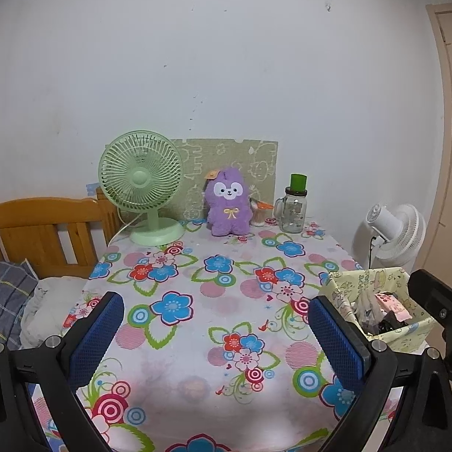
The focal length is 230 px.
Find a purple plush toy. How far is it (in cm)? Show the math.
Pixel: (227, 197)
Edges: (209, 204), (249, 199)
Span in pixels = √((249 - 209)² + (204 - 199)²) = 40 px
Real span ≈ 12.8 cm
Distance from the camera = focal length · real span / span in pixels = 230 · 12.8 / 40 = 73.6 cm
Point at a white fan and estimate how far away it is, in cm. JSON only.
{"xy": [400, 227], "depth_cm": 69.9}
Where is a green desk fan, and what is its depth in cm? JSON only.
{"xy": [141, 172], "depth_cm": 50.8}
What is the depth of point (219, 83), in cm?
63.3
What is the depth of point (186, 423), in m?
0.214
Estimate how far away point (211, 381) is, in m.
0.279
